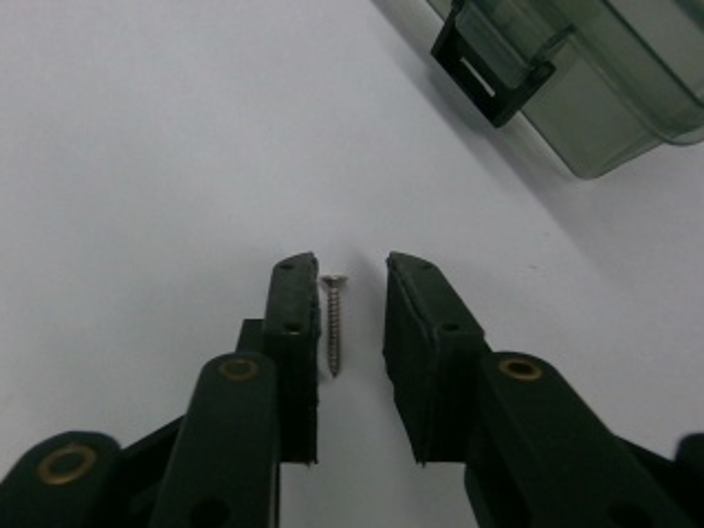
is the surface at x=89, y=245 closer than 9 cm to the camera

No

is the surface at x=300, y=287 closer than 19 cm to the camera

Yes

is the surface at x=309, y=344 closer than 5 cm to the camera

No

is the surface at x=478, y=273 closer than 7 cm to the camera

No

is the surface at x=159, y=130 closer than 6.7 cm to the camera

No

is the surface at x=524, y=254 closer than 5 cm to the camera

No

